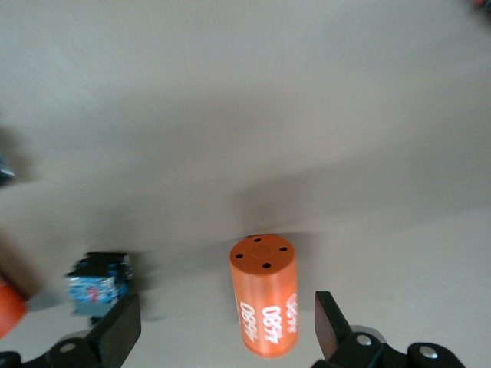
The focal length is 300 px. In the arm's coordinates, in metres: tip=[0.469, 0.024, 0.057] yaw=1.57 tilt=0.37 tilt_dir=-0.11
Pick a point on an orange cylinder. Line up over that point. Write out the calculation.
Orange cylinder: pixel (263, 260)
Where the gripper would land: (236, 240)
Error right in the picture ≈ 0.019 m
Error up in the picture ≈ -0.004 m
Picture right, in the arm's axes = (cos(yaw), sin(yaw)) = (cos(1.57), sin(1.57)) = (0.001, 1.000)
Picture up, in the arm's axes = (-sin(yaw), cos(yaw)) = (-1.000, 0.001)
Move = error right * picture right + error up * picture up = 0.019 * (0.001, 1.000) + (-0.004) * (-1.000, 0.001) = (0.004, 0.019) m
New position = tip + move = (0.469, 0.024) + (0.004, 0.019) = (0.473, 0.043) m
Distance to move = sqrt(0.004^2 + 0.019^2) = 0.019 m
Lined up before the move (within 0.02 m)? 0.019 < 0.02, so yes
